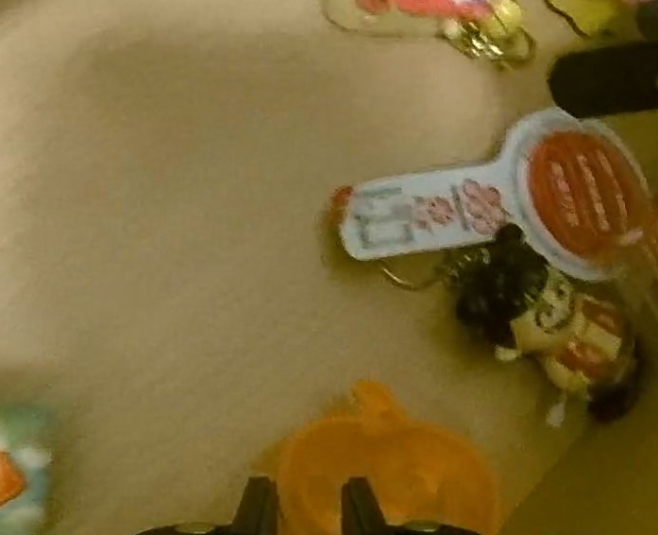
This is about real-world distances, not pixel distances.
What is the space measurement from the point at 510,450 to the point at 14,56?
0.193 m

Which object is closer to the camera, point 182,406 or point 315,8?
point 182,406

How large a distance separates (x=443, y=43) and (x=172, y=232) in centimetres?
11.6

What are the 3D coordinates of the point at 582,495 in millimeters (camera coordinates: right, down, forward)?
(72, 63, 184)

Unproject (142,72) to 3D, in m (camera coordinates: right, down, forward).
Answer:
(-0.056, -0.060, 0.205)

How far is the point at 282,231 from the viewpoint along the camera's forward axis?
0.664 ft

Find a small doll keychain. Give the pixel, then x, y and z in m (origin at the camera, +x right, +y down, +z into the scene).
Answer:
(559, 325), at (0.067, 0.016, 0.197)

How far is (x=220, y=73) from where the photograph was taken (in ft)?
0.694

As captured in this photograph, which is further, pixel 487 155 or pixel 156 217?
pixel 487 155

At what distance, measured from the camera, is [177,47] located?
0.210 metres

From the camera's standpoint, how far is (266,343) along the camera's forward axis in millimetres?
192

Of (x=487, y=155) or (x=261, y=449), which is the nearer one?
(x=261, y=449)

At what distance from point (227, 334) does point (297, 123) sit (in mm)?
69

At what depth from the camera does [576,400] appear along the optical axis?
21.1 centimetres

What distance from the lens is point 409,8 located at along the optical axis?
23.3 centimetres

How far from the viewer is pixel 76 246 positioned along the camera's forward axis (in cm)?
18.5

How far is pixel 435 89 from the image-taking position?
0.757 ft

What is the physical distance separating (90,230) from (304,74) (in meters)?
0.083
